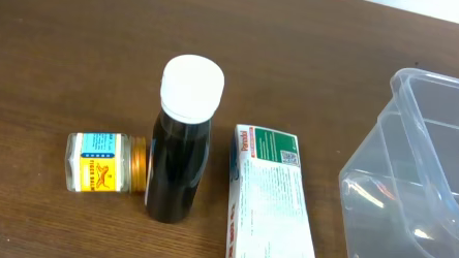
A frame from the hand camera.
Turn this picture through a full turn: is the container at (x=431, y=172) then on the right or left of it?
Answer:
right
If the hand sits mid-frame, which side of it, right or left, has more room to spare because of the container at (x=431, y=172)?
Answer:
left
